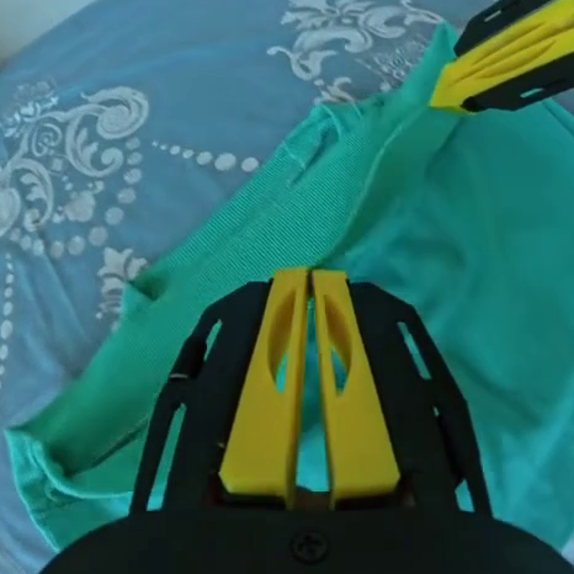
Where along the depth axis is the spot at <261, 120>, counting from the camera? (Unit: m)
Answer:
roughly 0.347 m
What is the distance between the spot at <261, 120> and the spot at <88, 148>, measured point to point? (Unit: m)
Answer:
roughly 0.211 m
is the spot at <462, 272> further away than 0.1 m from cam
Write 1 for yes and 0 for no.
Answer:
1
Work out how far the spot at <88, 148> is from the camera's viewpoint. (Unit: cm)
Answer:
roughly 35.6 cm
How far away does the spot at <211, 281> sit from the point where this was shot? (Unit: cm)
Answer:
roughly 28.1 cm
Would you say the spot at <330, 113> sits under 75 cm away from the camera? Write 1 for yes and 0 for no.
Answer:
1
